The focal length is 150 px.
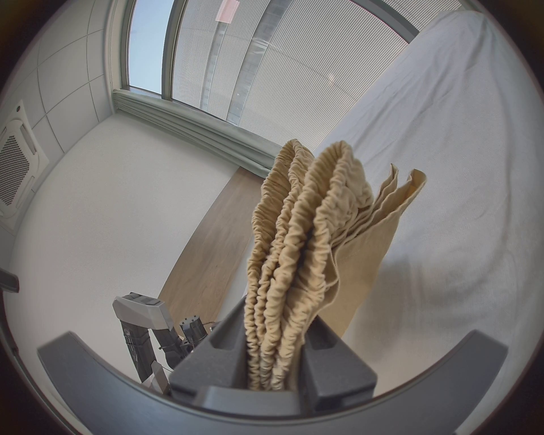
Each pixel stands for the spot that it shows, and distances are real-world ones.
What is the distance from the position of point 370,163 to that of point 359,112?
0.474 m

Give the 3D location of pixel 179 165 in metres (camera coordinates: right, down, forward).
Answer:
(-0.864, -0.490, 1.194)

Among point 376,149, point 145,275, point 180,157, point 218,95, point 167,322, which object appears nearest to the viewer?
point 167,322

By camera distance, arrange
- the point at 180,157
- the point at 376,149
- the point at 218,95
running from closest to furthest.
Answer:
the point at 376,149
the point at 218,95
the point at 180,157

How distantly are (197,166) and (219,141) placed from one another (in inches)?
12.57

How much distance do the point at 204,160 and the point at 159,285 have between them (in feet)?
3.802

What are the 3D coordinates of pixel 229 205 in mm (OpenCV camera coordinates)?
(-342, -101, 1172)

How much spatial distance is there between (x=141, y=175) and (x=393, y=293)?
65.06 inches

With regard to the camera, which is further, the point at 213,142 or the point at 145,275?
the point at 213,142

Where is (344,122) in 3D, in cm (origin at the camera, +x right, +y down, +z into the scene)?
(43.6, -56.7, 72.5)

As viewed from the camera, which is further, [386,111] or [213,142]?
[213,142]

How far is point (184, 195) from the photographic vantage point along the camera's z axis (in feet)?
3.611

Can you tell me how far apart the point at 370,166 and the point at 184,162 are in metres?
1.458

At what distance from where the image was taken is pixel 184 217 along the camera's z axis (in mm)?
1024

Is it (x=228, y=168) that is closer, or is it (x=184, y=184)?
(x=184, y=184)

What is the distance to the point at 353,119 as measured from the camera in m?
0.630

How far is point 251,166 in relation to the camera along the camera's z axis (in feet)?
4.277

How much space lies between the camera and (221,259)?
0.964 meters

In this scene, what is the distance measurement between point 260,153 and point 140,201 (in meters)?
1.088

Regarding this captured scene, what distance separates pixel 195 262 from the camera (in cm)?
89.3

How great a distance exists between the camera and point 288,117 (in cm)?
104.5

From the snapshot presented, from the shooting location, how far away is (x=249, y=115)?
1115 mm

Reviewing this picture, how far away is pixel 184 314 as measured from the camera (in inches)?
28.36
